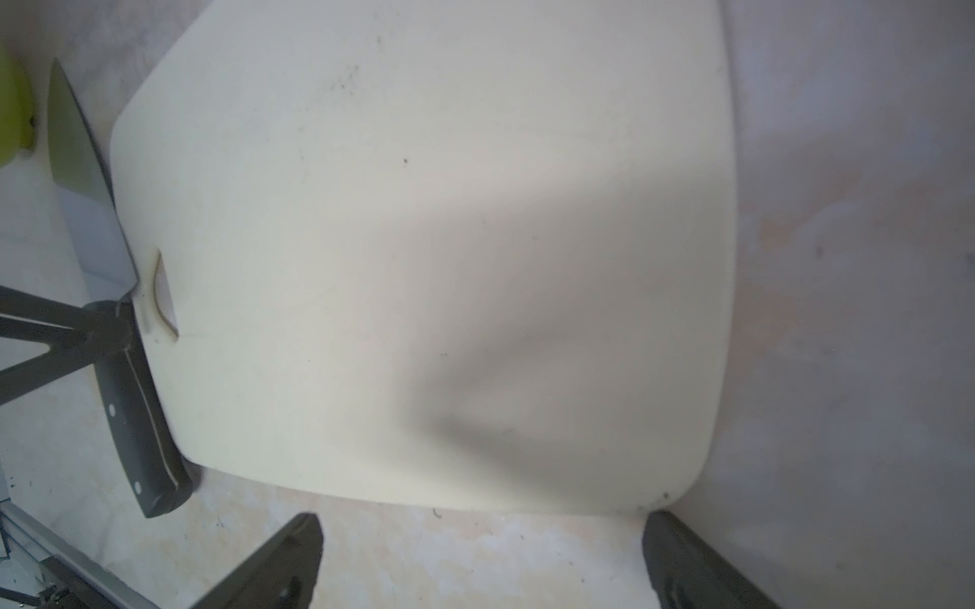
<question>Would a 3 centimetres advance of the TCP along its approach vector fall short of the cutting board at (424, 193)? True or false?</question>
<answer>true</answer>
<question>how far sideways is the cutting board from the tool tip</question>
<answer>1.9 centimetres to the left</answer>
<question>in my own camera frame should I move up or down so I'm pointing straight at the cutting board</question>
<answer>up</answer>
